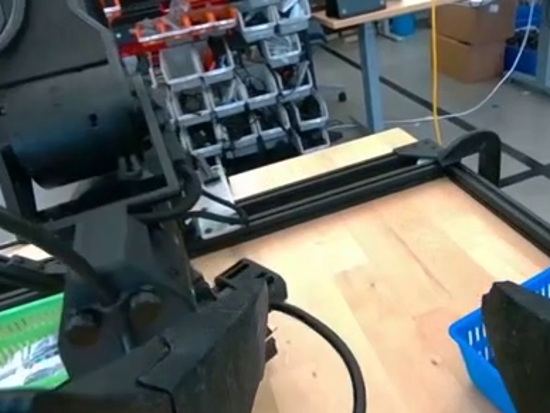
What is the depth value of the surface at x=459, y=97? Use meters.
Depth: 3.004 meters.
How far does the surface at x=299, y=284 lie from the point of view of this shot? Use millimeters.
488 millimeters, roughly.
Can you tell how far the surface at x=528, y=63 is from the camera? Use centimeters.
Close to 296.8 centimeters.
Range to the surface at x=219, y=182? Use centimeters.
Close to 67.4 centimeters.
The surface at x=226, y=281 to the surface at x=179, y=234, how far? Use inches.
4.3 inches or so.
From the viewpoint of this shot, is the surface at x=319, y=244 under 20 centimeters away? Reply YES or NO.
NO.
